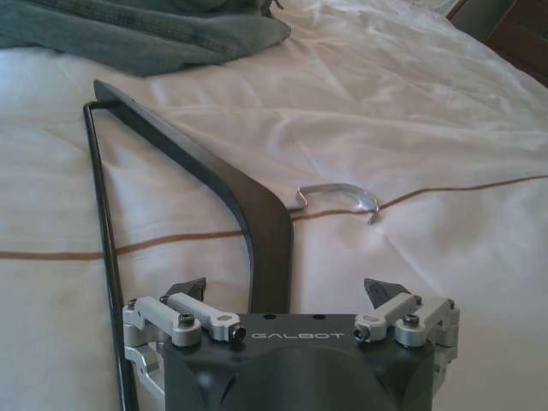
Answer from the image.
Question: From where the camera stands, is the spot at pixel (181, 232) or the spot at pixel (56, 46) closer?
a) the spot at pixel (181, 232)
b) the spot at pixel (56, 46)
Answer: a)

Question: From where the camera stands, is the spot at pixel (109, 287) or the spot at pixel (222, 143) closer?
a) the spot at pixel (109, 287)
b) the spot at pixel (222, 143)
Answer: a)

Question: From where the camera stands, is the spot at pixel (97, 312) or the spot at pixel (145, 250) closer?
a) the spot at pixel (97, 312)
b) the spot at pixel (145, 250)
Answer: a)

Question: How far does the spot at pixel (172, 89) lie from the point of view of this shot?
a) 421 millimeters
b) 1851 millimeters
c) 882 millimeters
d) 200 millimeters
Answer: a)

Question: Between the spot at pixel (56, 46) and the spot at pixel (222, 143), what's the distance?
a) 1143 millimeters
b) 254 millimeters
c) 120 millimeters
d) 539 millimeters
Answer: b)

